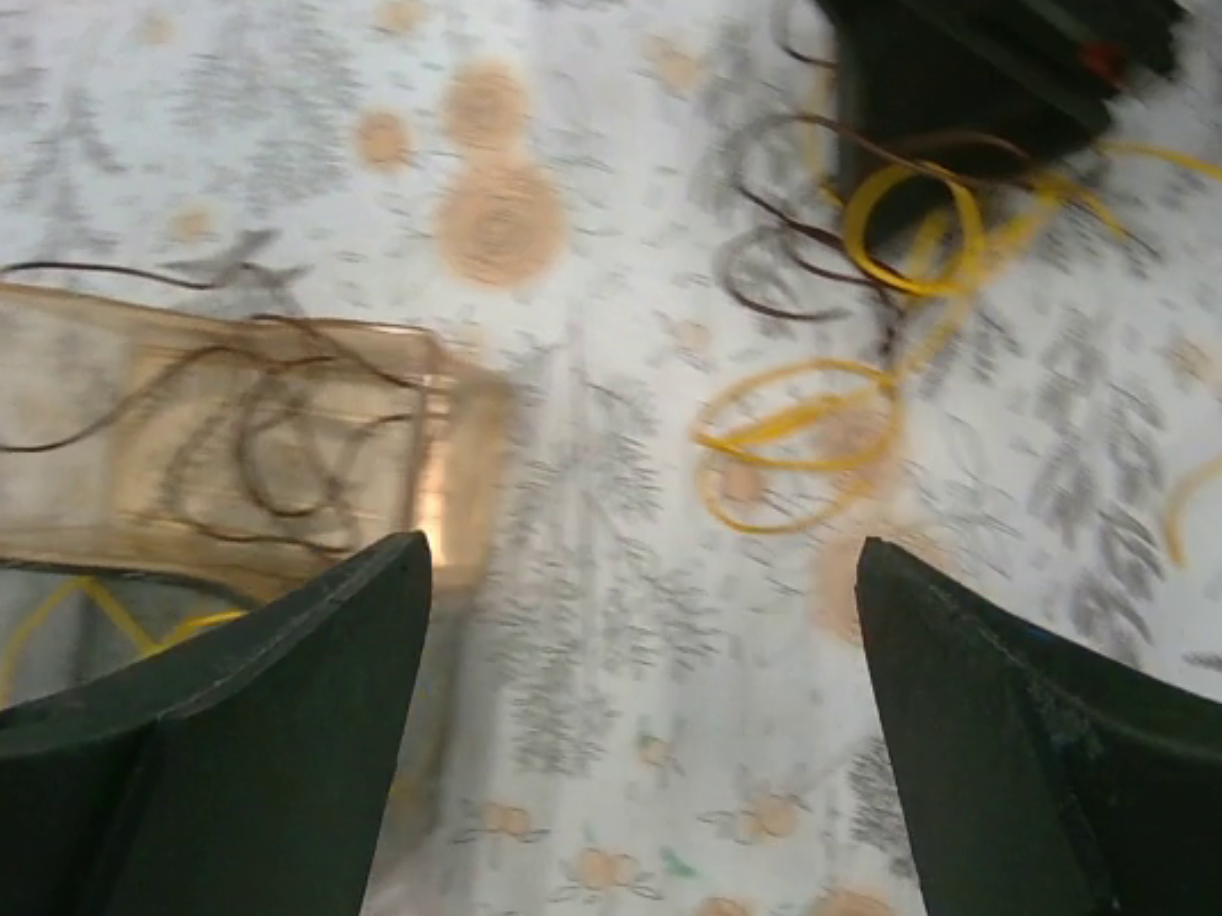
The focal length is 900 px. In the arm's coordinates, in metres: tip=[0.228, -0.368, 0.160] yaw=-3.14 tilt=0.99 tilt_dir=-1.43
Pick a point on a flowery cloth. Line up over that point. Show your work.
Flowery cloth: pixel (473, 99)
Spot straight below the gripper: (735, 551)
Gap right in the picture: about -0.089 m
Gap up in the picture: about 0.154 m
Picture right, in the arm's axes = (cos(yaw), sin(yaw)) = (cos(-3.14), sin(-3.14)) = (-1.000, -0.002)
Picture up, in the arm's axes = (-sin(yaw), cos(yaw)) = (0.002, -1.000)
Move = gap right * picture right + gap up * picture up = -0.089 * (-1.000, -0.002) + 0.154 * (0.002, -1.000) = (0.089, -0.154) m
Target = tip + move = (0.228, -0.368) + (0.089, -0.154) = (0.317, -0.522) m
Distance to move = sqrt(0.089^2 + (-0.154)^2) = 0.178 m
Lined up before the move (within 0.02 m)? 0.178 >= 0.02, so no
